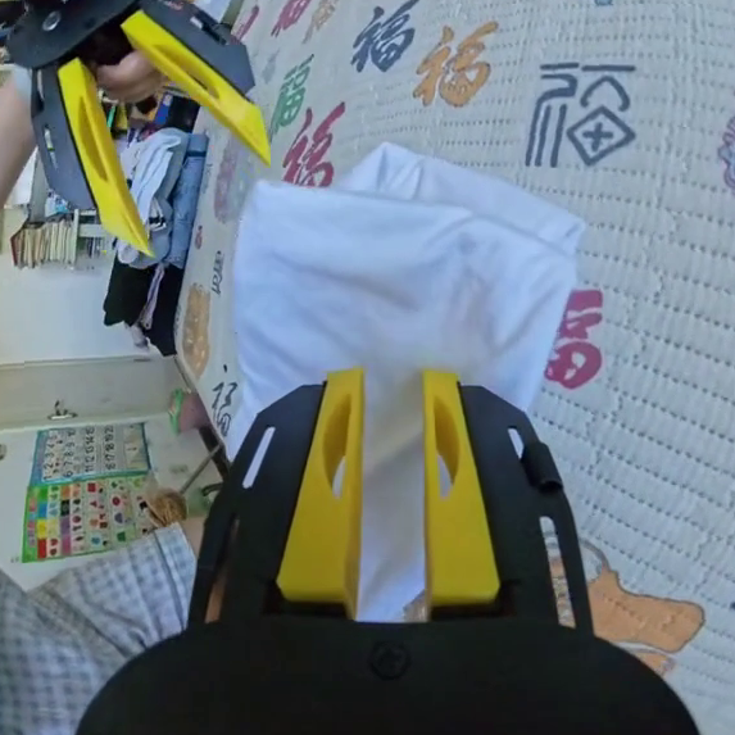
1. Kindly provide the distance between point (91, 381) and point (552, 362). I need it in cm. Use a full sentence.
The straight-line distance between point (91, 381) and point (552, 362) is 298.5cm.
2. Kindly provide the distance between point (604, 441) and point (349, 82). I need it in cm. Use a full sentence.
The straight-line distance between point (604, 441) and point (349, 82) is 32.3cm.
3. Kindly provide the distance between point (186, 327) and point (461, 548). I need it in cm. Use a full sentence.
The straight-line distance between point (186, 327) and point (461, 548) is 72.3cm.
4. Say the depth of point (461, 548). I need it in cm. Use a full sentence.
Along the camera's viewing axis, point (461, 548) is 6.4cm out.
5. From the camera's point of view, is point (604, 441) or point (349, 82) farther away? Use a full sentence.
Of the two, point (349, 82) and point (604, 441), the farther is point (349, 82).
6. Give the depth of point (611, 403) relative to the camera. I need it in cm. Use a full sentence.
From where the picture was taken, point (611, 403) is about 12.8cm away.
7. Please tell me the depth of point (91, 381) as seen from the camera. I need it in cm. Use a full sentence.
Looking through the camera, point (91, 381) is about 224.4cm away.
